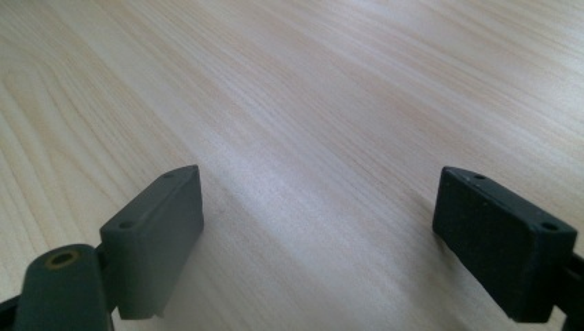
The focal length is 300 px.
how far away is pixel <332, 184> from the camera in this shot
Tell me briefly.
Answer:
The camera's distance to pixel <332, 184> comes out to 4.4 inches.
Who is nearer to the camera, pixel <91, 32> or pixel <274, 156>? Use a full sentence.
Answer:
Out of pixel <91, 32> and pixel <274, 156>, closest to the camera is pixel <274, 156>.
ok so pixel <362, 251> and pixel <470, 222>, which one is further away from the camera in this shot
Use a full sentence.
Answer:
As for pixel <362, 251> and pixel <470, 222>, the farther away is pixel <362, 251>.
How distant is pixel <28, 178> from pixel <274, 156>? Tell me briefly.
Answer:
The distance of pixel <274, 156> from pixel <28, 178> is about 3.7 inches.
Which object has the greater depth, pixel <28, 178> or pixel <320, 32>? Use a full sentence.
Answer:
From the camera's viewpoint, the farther of pixel <28, 178> and pixel <320, 32> is pixel <320, 32>.
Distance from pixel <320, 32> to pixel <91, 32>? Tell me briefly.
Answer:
Going straight from pixel <91, 32> to pixel <320, 32> covers 4.6 inches.
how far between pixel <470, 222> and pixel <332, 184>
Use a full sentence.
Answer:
The direct distance between pixel <470, 222> and pixel <332, 184> works out to 1.9 inches.
